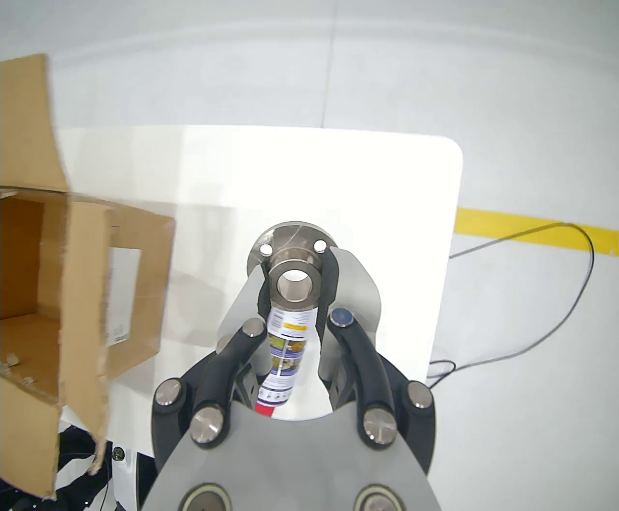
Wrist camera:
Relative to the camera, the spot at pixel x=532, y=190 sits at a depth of 31 inches.
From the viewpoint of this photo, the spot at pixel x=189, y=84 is 40 inches away.
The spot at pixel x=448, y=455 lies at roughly 32 inches from the camera.
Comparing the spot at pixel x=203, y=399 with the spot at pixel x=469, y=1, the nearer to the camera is the spot at pixel x=203, y=399.
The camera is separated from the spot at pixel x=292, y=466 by 2 inches.
